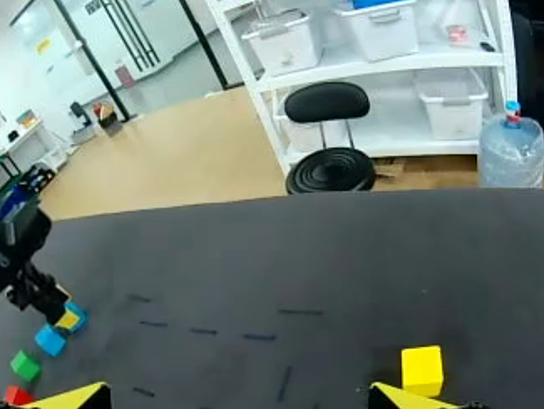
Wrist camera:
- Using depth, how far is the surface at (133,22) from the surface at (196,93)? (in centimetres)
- 110.6 centimetres.
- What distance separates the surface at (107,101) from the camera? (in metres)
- 4.108 metres.
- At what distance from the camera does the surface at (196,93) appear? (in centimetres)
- 374.0 centimetres.
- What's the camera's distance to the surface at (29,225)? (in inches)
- 13.1 inches.
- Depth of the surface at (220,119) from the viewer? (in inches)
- 120.5 inches.
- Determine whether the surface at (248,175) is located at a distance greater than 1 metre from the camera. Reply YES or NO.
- YES.
